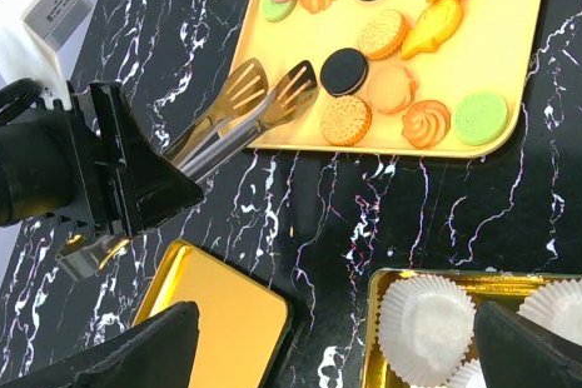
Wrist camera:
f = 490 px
1. Width of the round orange cookie at pixel column 392, row 85 please.
I'd put it at 4.0 centimeters.
2. What distance separates the round orange cookie at pixel column 392, row 85 from the yellow tray at pixel column 237, row 351?
Roughly 27.5 centimeters in a straight line.
